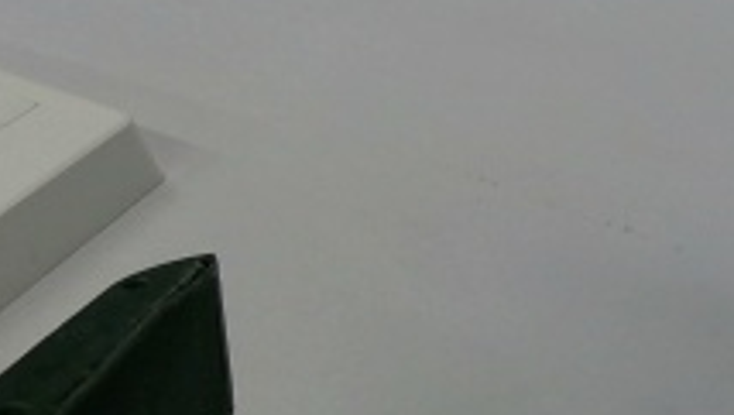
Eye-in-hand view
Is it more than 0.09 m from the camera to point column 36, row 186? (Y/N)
Y.
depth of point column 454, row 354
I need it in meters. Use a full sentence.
The distance between the lens and point column 454, row 354 is 0.17 m.
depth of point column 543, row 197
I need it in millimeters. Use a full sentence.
The camera is separated from point column 543, row 197 by 209 mm.
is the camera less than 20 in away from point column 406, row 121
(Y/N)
Y.
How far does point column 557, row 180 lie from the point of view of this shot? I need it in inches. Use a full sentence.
Measured from the camera, point column 557, row 180 is 8 in away.
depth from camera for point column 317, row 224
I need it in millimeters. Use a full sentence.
The depth of point column 317, row 224 is 220 mm.
